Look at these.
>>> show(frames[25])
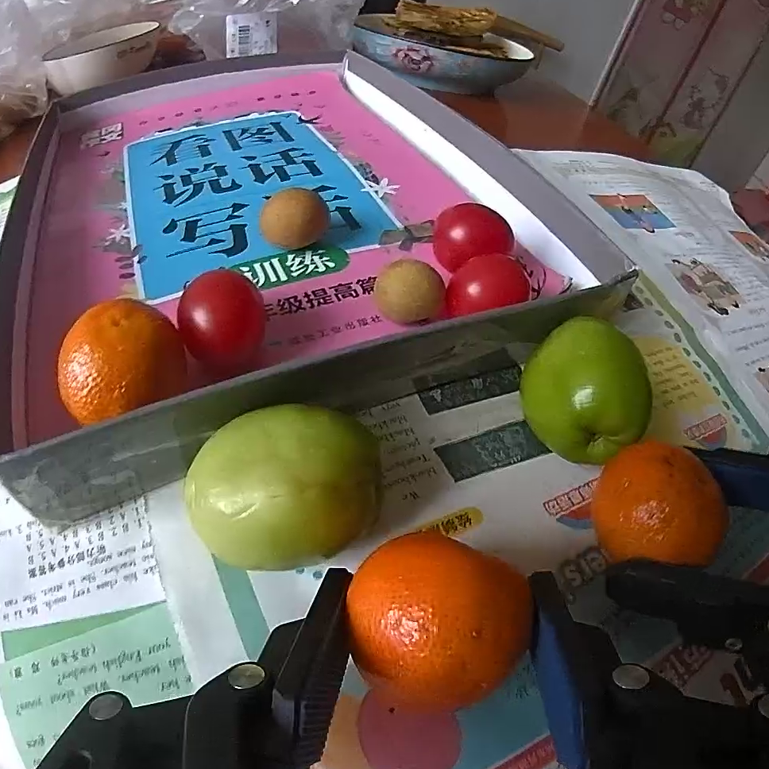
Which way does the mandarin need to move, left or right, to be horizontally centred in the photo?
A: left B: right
A: left
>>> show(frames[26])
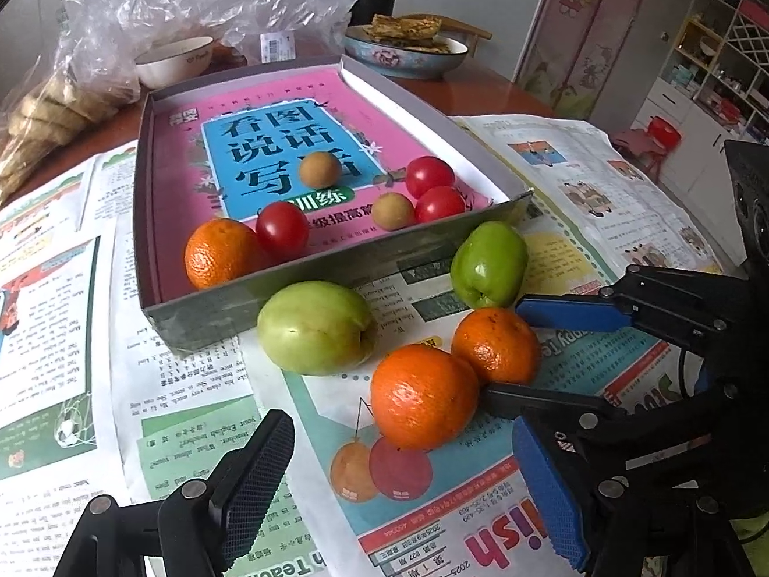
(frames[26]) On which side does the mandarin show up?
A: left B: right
A: left
